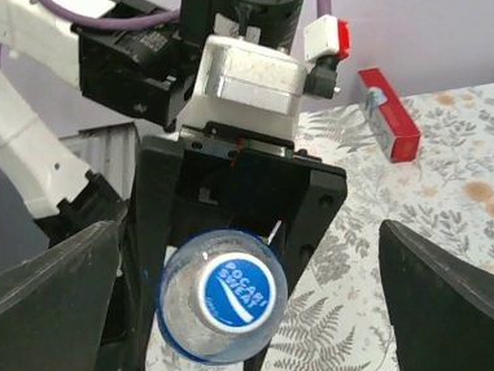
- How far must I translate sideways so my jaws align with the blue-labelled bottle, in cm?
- left 1.0 cm
